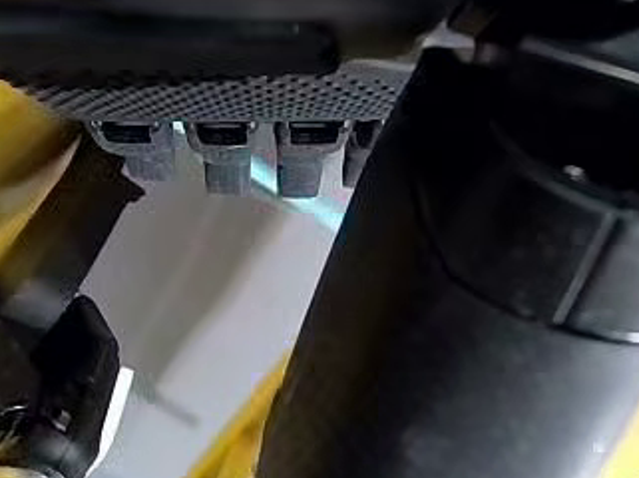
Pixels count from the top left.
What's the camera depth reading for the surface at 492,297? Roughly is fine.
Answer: 65 millimetres.
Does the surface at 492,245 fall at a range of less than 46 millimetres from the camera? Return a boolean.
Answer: False
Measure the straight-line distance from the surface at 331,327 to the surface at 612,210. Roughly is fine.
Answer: 37 millimetres.
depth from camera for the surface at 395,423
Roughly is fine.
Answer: 73 millimetres.
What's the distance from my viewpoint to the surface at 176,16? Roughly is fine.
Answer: 61 millimetres.
